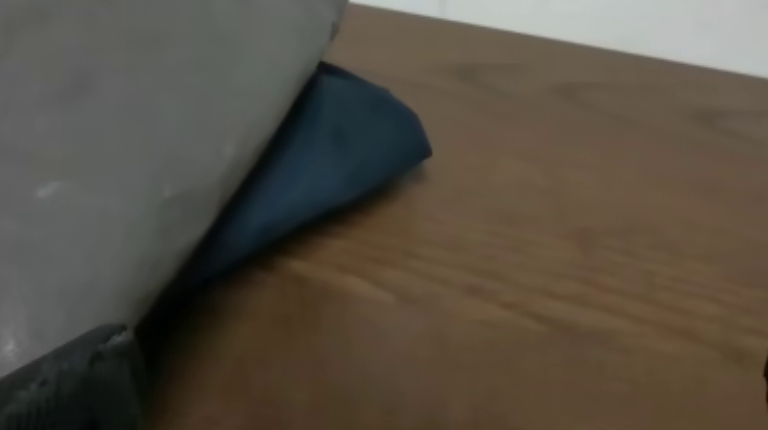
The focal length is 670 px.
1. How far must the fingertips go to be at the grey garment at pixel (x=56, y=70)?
20.5 centimetres
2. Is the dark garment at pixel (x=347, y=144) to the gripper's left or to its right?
Left
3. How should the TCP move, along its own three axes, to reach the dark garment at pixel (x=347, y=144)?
5.6 centimetres left, 8.4 centimetres down, 22.6 centimetres forward
